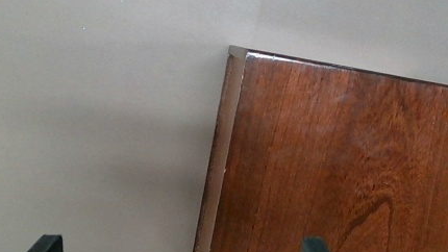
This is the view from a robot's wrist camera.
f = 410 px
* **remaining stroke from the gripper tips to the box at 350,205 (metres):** 0.21
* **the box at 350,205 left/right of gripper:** right
